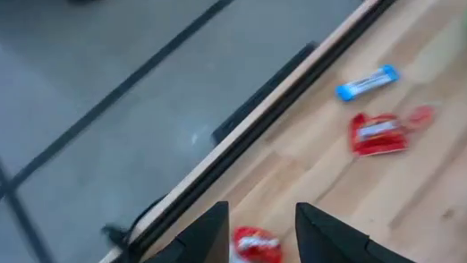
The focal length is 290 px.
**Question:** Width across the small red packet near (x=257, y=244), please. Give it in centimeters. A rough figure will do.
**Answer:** 4

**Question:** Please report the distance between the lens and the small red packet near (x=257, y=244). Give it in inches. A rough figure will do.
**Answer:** 15

